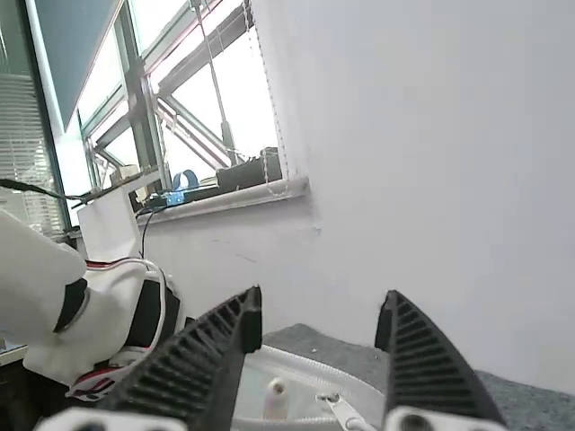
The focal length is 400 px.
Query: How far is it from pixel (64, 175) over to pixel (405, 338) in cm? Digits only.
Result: 278.4
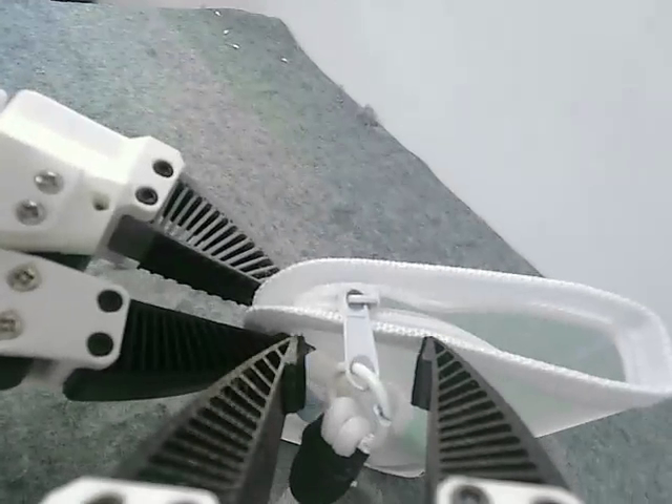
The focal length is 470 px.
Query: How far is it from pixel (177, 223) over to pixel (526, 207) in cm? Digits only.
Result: 43.8
